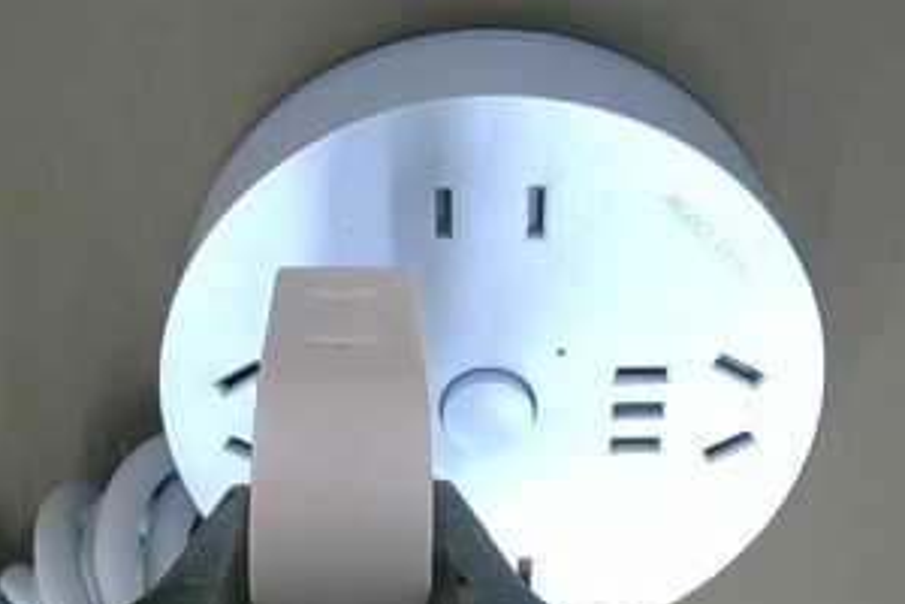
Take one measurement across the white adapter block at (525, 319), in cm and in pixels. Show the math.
Physical size ≈ 9.6 cm
Edge pixels: (204, 216), (819, 413)
Size in the image = √((819 − 204)² + (413 − 216)²) = 646 px
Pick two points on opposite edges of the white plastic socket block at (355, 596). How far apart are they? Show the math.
Physical size ≈ 1.6 cm
Edge pixels: (251, 596), (426, 596)
Size in the image = 426 − 251 = 175 px
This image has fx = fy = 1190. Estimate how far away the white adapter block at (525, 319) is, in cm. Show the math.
Depth = focal length × physical size ÷ size in the image = 1190 × 9.6 ÷ 646 = 17.7 cm
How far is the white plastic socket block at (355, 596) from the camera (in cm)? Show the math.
Depth = focal length × physical size ÷ size in the image = 1190 × 1.6 ÷ 175 = 10.9 cm
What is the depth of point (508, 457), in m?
0.184
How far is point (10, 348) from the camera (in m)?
0.214
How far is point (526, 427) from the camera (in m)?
0.180
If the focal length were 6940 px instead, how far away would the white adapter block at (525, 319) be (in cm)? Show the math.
Depth = focal length × physical size ÷ size in the image = 6940 × 9.6 ÷ 646 = 103.1 cm
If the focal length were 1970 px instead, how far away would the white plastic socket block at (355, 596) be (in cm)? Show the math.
Depth = focal length × physical size ÷ size in the image = 1970 × 1.6 ÷ 175 = 18.0 cm
